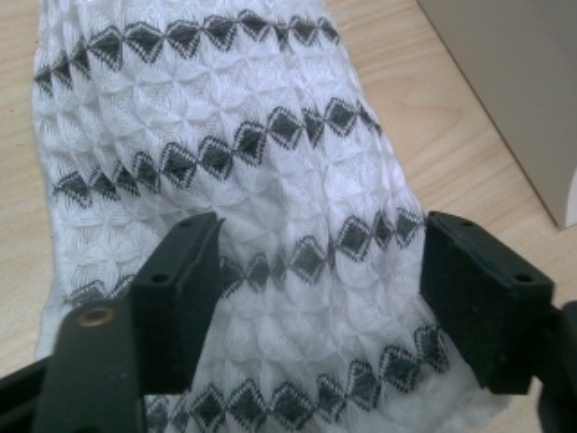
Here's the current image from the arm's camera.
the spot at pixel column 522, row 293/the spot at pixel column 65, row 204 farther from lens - The spot at pixel column 65, row 204.
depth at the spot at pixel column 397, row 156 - 14.7 cm.
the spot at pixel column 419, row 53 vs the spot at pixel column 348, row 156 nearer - The spot at pixel column 348, row 156.
